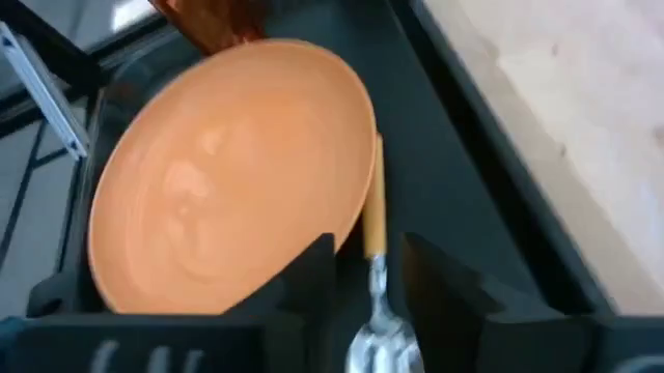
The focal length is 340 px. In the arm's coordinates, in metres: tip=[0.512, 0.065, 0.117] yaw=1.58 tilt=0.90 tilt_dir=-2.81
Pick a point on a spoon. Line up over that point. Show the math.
Spoon: at (376, 271)
Spot straight below the gripper: (421, 301)
Error right in the image ≈ -0.027 m
Error up in the image ≈ 0.019 m
Image right, in the arm's axes = (cos(yaw), sin(yaw)) = (cos(1.58), sin(1.58)) = (-0.009, 1.000)
Image up, in the arm's axes = (-sin(yaw), cos(yaw)) = (-1.000, -0.009)
Move = error right × image right + error up × image up = -0.027 × (-0.009, 1.000) + 0.019 × (-1.000, -0.009) = (-0.019, -0.027) m
Goal = tip + move = (0.512, 0.065) + (-0.019, -0.027) = (0.493, 0.038) m
Length of the move = √((-0.019)² + (-0.027)²) = 0.033 m
Lined up before moving (within 0.02 m)? 0.033 ≥ 0.02, so no
